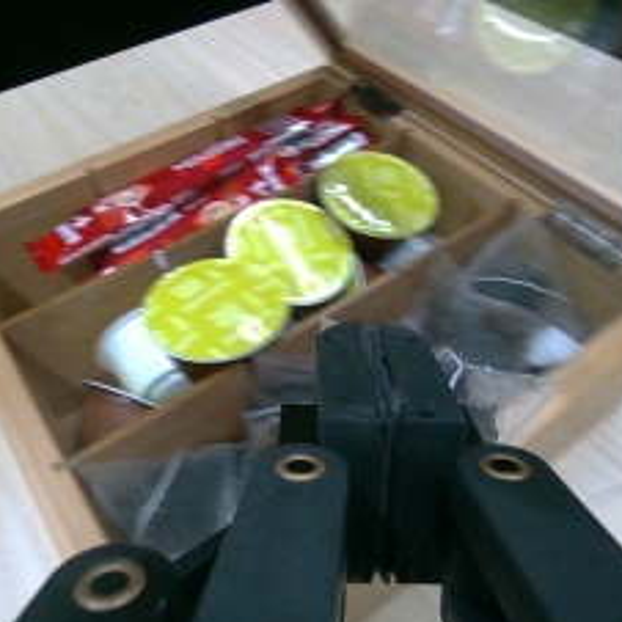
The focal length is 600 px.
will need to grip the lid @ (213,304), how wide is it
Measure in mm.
about 51 mm
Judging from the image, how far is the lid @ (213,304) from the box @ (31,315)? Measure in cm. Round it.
about 7 cm
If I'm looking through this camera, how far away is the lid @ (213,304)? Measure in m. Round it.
about 0.22 m
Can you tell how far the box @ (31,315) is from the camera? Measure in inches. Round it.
about 9 in
